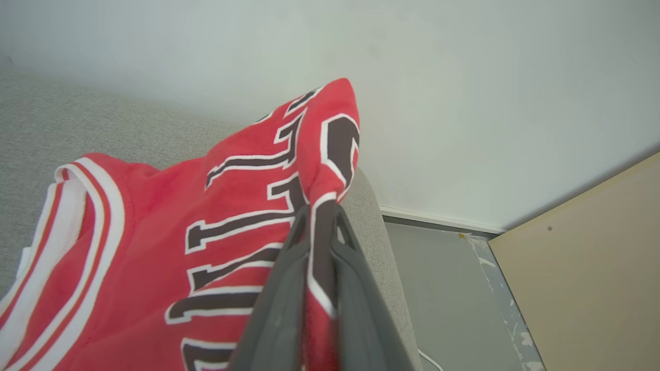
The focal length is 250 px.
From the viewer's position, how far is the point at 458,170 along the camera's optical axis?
0.574m

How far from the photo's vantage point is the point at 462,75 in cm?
39.4

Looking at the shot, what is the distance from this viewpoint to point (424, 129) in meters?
0.471

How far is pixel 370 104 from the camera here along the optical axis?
1.380 ft

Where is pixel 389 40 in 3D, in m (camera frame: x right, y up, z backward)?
(0.082, 0.227, -0.346)

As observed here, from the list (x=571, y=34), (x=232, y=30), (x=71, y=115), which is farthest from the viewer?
(x=571, y=34)

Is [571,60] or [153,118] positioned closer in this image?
[153,118]

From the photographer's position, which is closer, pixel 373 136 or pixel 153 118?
pixel 153 118

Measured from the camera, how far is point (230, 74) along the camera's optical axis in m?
0.359

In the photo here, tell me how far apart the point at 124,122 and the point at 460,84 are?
0.460 m

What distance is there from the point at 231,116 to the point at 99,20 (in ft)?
0.618

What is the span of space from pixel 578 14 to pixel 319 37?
37.4 centimetres

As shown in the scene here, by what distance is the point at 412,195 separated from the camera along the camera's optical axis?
0.628 m

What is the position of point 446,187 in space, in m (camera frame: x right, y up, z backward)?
(0.287, 0.042, -0.619)

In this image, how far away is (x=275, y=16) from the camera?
31.0cm

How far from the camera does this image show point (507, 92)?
426 millimetres

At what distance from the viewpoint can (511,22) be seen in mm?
339

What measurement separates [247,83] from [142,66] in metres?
0.140

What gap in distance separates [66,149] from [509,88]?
0.587 m

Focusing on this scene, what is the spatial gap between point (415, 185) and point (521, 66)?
29.1 cm

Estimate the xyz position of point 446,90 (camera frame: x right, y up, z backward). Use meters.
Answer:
(0.192, 0.189, -0.414)

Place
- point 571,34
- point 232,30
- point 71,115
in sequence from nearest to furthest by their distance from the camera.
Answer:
point 71,115, point 232,30, point 571,34
